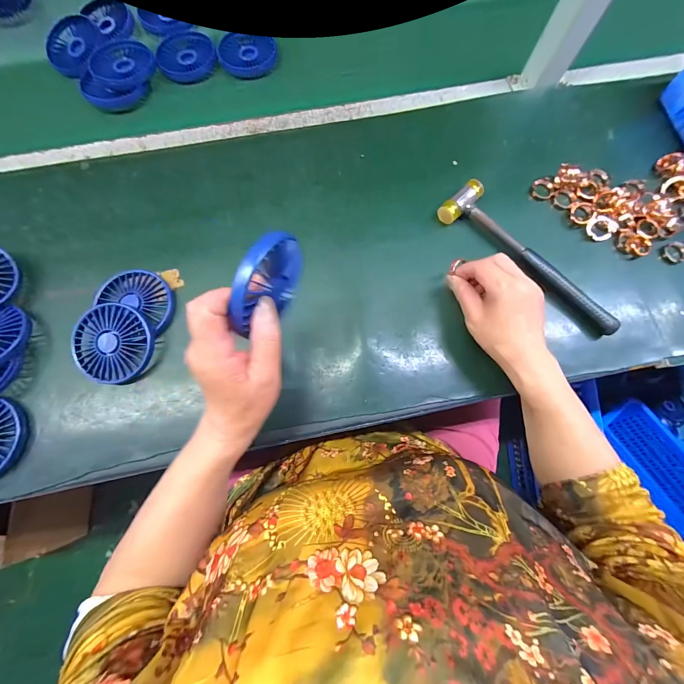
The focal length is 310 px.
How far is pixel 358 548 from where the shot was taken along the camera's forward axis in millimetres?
202

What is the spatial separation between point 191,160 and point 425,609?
1.726ft

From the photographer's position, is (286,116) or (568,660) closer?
(568,660)

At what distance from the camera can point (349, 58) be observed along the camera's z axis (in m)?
0.525

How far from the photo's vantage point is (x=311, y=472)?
13.20 inches

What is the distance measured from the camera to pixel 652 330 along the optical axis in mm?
362

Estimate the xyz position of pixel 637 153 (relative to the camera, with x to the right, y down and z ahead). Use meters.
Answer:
(0.401, -0.255, 0.421)

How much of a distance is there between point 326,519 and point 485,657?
11.5cm

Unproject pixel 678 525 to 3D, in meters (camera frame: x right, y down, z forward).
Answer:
(0.869, 0.474, 0.802)

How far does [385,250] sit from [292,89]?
0.368m

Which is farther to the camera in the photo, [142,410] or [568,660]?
[142,410]

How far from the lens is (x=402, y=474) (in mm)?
258

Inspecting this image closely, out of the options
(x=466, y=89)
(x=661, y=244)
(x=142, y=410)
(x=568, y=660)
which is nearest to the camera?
(x=568, y=660)

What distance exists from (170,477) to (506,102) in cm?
61.3

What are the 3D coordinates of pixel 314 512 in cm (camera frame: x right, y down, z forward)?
(-2.1, 12.8, 23.3)

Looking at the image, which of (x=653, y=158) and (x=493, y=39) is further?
(x=493, y=39)

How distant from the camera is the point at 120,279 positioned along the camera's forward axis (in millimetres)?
370

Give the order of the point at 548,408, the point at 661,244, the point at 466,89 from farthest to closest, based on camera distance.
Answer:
the point at 466,89
the point at 661,244
the point at 548,408

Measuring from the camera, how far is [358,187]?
404mm

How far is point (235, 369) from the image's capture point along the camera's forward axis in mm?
223

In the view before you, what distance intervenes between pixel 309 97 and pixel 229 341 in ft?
1.761

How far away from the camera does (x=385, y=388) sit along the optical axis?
350 millimetres

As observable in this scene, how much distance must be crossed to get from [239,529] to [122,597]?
115 mm
